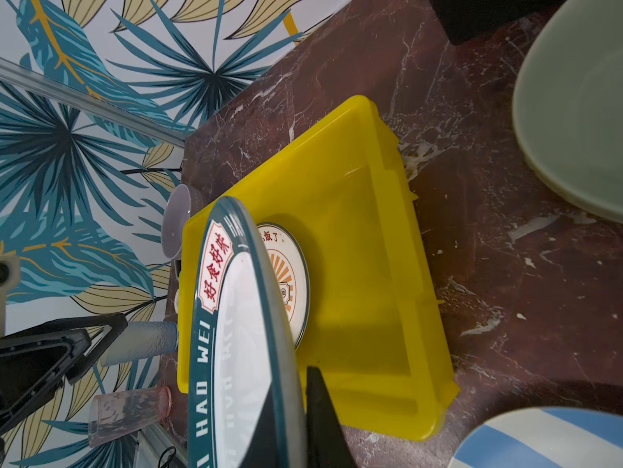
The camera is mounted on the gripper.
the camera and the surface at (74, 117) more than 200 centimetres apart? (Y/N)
N.
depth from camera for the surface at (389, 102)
32.5 centimetres.
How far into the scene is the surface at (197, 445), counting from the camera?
19.2 centimetres.
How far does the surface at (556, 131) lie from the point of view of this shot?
19.7 centimetres.
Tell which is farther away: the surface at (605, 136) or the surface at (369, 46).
The surface at (369, 46).
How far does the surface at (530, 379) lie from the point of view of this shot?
21.2 centimetres.
